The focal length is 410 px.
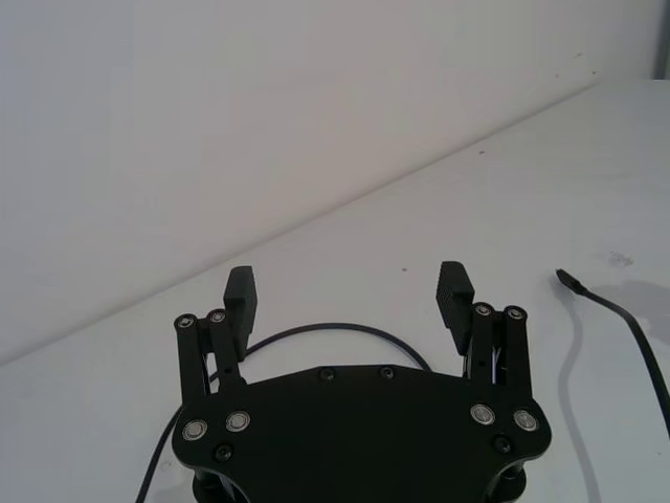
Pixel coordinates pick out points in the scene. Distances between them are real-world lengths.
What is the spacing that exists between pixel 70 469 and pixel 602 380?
0.40 m

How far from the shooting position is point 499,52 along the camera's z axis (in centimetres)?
64.0

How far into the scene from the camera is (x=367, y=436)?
0.330ft

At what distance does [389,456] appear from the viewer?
0.10 meters

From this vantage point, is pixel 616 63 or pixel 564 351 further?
pixel 616 63

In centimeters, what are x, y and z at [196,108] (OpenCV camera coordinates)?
(-14.7, -15.5, 43.8)

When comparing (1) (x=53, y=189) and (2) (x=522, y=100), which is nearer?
(1) (x=53, y=189)

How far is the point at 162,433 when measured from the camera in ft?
1.08

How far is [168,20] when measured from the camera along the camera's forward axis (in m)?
0.39

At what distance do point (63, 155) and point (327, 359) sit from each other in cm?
31.0

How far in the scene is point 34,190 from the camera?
378mm

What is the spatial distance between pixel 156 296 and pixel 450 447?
1.472 feet

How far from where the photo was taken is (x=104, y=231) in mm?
425

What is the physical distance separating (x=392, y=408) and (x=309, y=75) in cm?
45.3

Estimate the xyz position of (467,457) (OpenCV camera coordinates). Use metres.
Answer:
(0.031, 0.047, 0.095)

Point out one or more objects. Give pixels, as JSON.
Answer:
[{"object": "cable", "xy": [336, 326]}]

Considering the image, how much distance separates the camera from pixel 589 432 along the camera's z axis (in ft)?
0.83

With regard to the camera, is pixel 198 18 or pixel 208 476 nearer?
pixel 208 476
